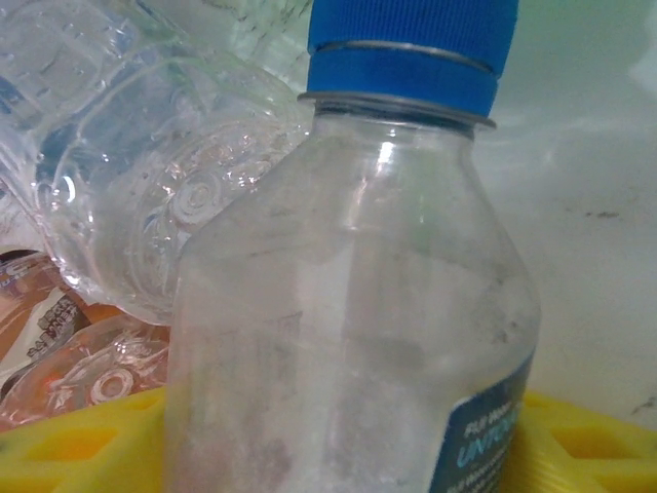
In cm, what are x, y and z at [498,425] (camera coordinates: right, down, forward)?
(2.9, 3.0, 6.8)

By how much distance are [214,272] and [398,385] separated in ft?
0.12

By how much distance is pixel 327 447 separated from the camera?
6.1 cm

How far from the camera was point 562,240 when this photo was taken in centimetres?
7.9

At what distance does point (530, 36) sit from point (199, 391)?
0.09 meters

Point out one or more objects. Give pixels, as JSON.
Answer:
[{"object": "clear bottle", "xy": [349, 340]}]

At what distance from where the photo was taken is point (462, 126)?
2.73 inches

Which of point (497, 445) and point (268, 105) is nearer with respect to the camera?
point (497, 445)

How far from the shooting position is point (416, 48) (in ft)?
0.20

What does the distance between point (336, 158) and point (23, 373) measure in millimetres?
91

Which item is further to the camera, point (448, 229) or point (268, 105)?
point (268, 105)

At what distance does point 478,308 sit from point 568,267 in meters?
0.03

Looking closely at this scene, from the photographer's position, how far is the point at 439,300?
0.07 meters

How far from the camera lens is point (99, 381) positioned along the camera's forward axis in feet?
0.34

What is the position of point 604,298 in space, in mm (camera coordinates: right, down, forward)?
(52, 9, 76)

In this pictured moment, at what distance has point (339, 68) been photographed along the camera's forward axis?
0.07m

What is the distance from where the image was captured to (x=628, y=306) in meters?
0.07
